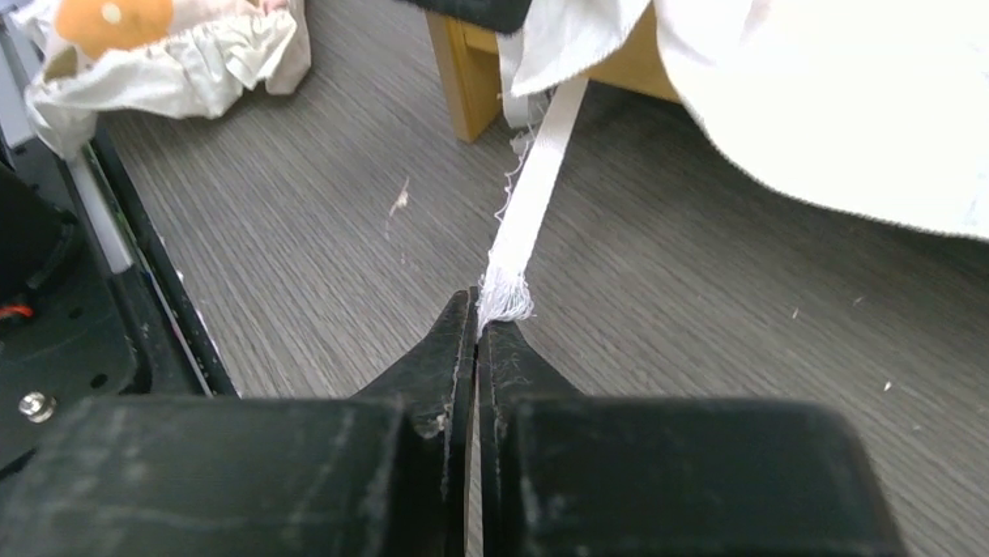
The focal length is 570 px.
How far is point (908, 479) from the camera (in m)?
0.165
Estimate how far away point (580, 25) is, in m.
0.150
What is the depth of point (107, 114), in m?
0.337
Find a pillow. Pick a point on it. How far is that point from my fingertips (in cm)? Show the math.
Where the fingertips would meet: pixel (476, 309), depth: about 14.9 cm
Pillow: pixel (163, 15), depth: about 30.1 cm
Forward = object depth - fingertip depth = 30.1 - 14.9 = 15.2 cm
Right of the fingertips: about -17.1 cm
Down from the fingertips: about -14.1 cm
Distance = sqrt(forward^2 + right^2 + down^2) = sqrt(15.2^2 + (-17.1)^2 + (-14.1)^2) = 26.9 cm
